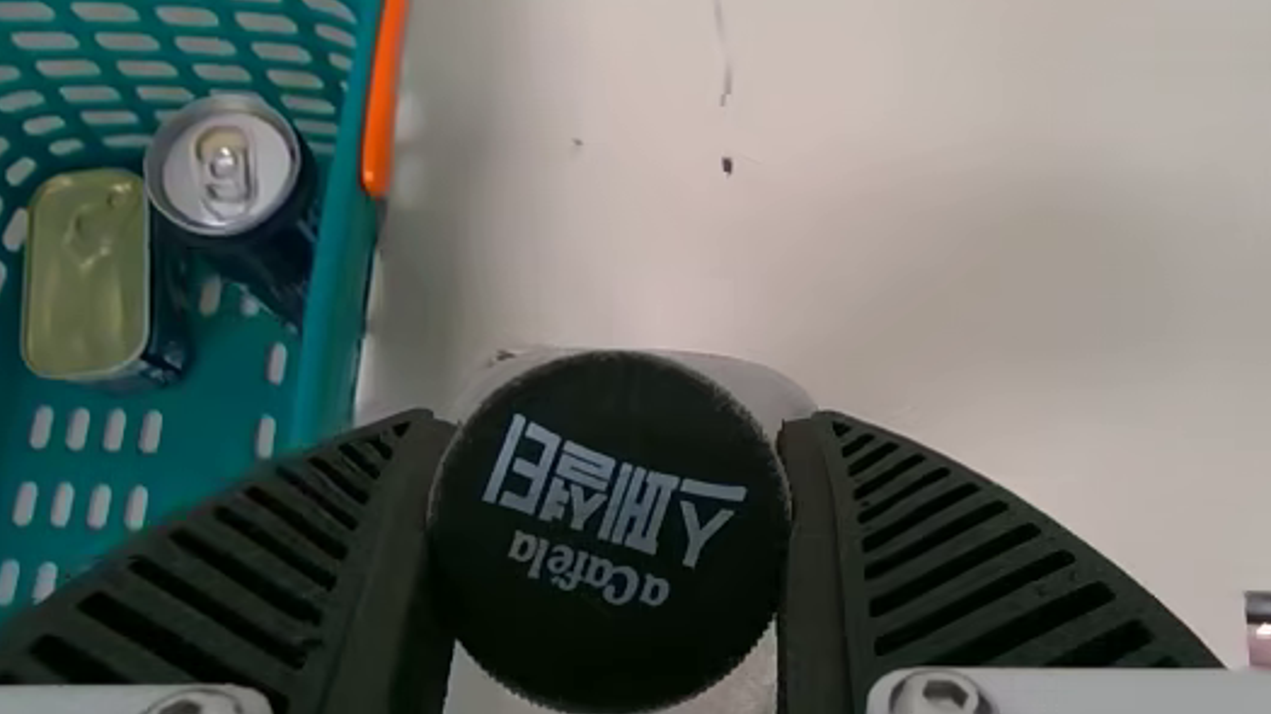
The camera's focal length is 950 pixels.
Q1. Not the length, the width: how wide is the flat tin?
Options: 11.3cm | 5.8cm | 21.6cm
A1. 5.8cm

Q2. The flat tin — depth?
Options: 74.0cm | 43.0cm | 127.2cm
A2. 43.0cm

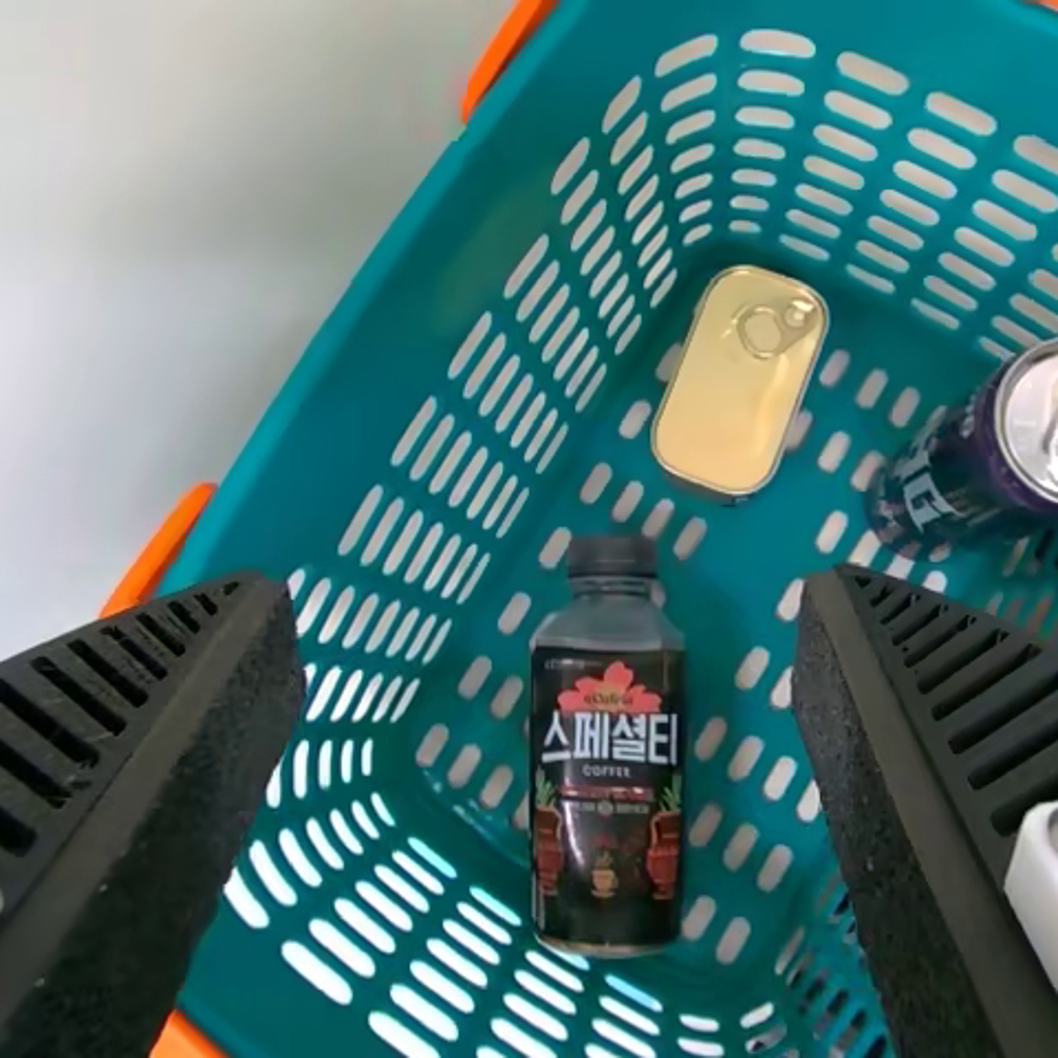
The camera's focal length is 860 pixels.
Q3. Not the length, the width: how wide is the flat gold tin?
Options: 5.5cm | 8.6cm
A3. 5.5cm

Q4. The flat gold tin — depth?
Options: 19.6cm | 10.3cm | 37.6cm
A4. 37.6cm

